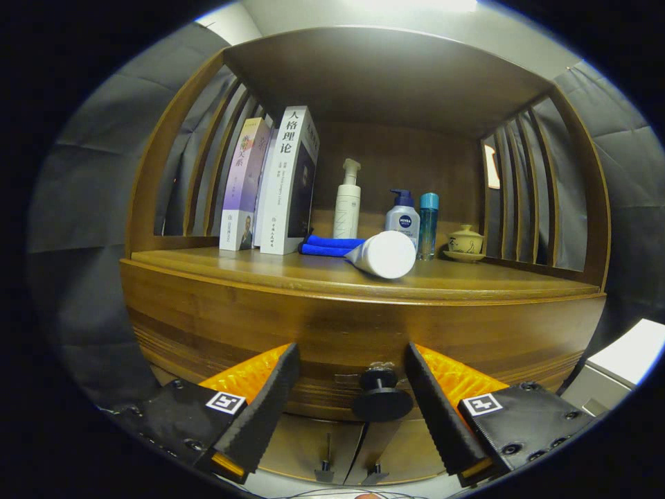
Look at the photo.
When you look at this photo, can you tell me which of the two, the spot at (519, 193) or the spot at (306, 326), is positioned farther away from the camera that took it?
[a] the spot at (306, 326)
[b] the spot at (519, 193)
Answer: b
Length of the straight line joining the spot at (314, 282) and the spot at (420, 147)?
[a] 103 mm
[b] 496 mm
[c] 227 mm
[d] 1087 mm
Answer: b
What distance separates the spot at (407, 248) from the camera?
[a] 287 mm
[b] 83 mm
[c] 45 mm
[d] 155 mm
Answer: d
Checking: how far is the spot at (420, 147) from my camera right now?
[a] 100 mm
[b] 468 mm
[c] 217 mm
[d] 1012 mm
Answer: b
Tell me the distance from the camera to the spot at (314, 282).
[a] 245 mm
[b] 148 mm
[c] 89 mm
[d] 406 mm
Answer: b
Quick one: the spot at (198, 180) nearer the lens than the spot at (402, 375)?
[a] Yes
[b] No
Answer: b
